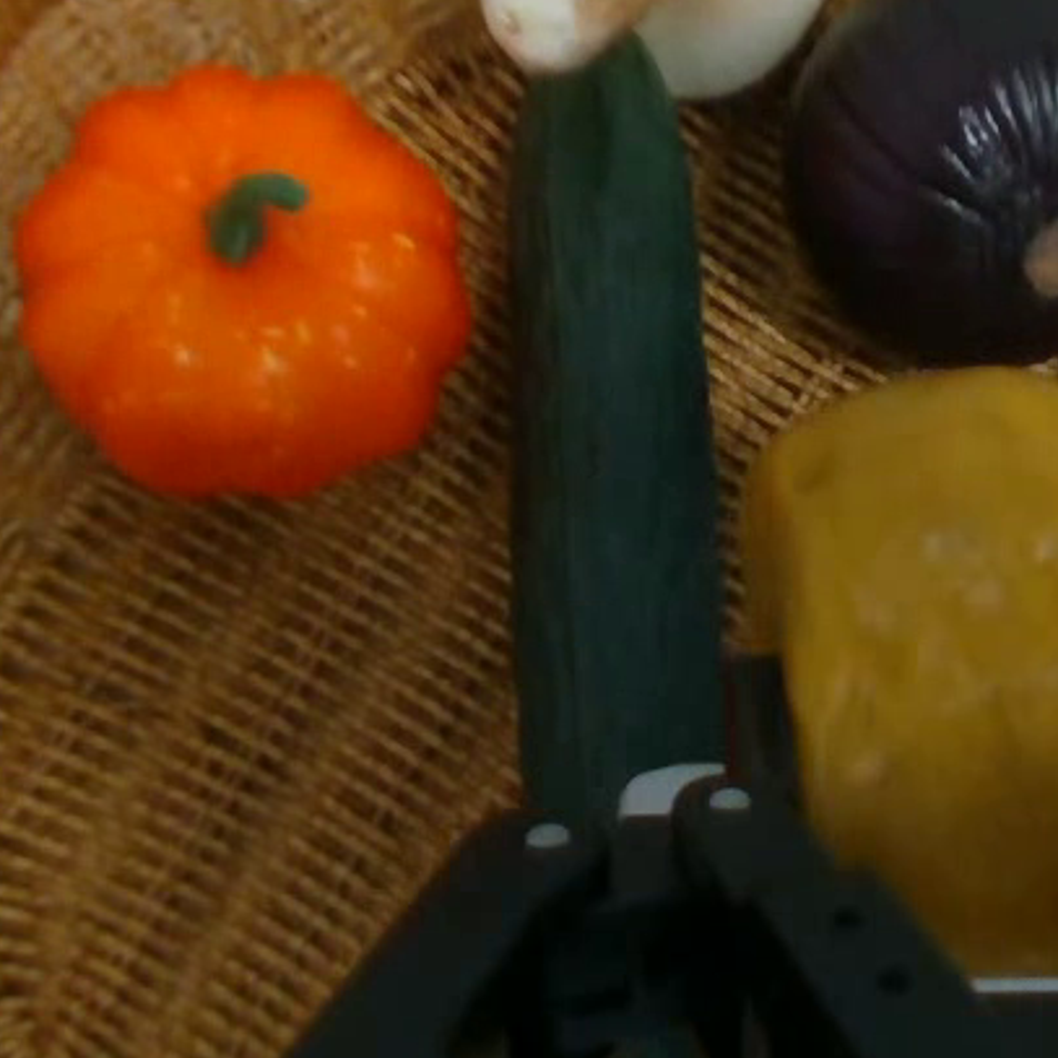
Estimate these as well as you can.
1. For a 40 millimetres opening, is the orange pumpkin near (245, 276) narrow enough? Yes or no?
no
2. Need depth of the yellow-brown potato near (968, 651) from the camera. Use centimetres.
The yellow-brown potato near (968, 651) sits 17.4 centimetres from the camera.
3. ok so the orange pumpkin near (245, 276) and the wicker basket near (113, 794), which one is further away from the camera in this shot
For the orange pumpkin near (245, 276) versus the wicker basket near (113, 794), the deeper object is the wicker basket.
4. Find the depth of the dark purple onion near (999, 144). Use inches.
The dark purple onion near (999, 144) lies at roughly 10.9 inches from the camera.
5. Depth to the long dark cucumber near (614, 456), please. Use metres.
Measured from the camera, the long dark cucumber near (614, 456) is 0.274 metres away.
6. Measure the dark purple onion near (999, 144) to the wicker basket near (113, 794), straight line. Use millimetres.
Going straight from the dark purple onion near (999, 144) to the wicker basket near (113, 794) covers 211 millimetres.
